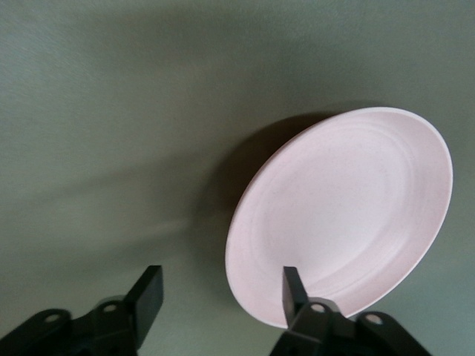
The TCP reaches the pale pink plate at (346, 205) after a tool-frame translation of 10.1cm to the right, 3.4cm up and 8.3cm forward.
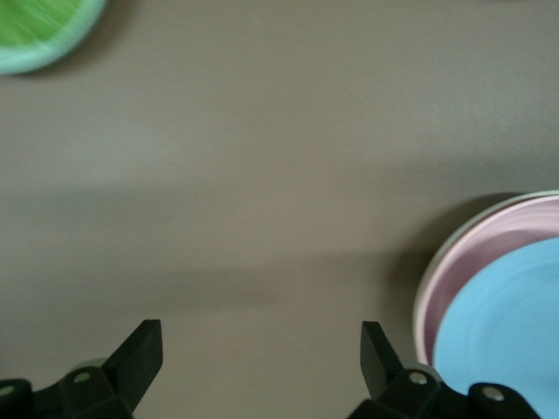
The TCP reaches the pink plate at (525, 220) after a tool-frame translation of 19.5cm to the right, 4.9cm up and 9.6cm forward.
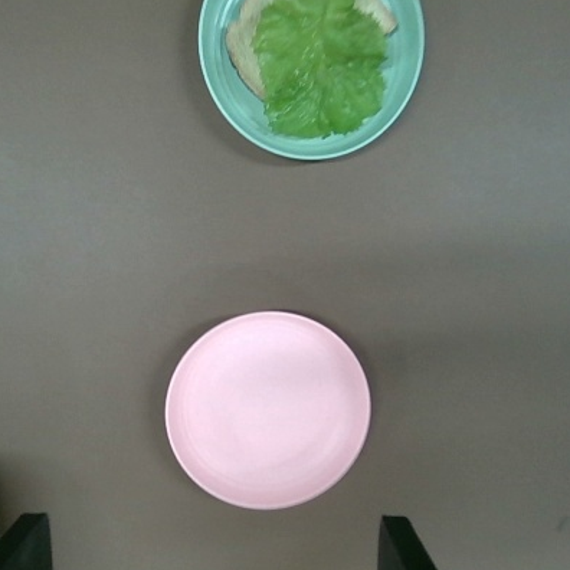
The TCP reaches the light blue plate at (239, 105) after a tool-frame translation of 0.1cm to the right, 24.2cm up and 36.2cm forward.
